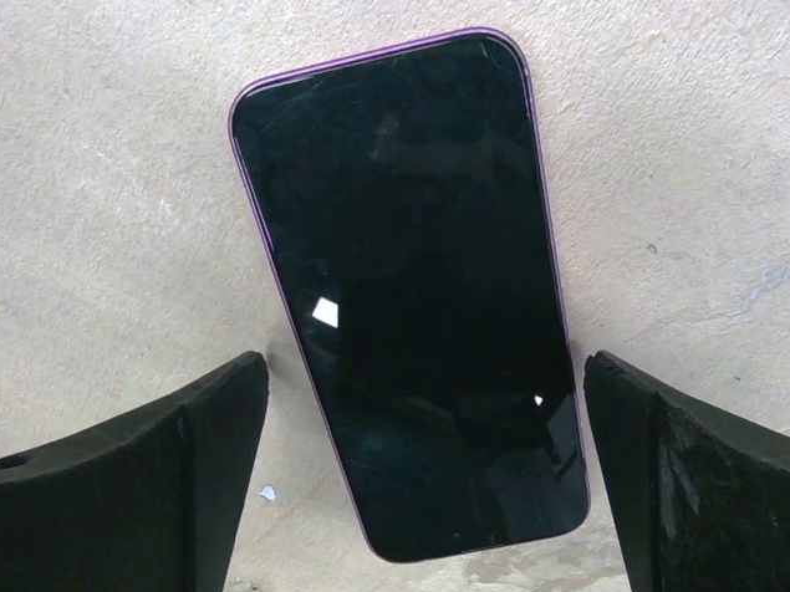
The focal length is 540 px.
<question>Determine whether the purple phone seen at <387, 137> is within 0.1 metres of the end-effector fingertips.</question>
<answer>yes</answer>
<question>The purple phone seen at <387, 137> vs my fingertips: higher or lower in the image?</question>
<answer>higher</answer>
